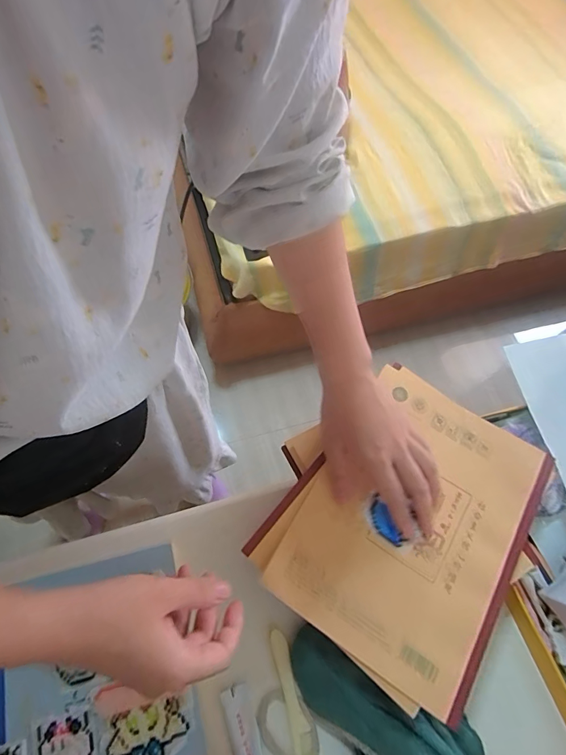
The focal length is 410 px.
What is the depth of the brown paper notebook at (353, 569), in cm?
38.6
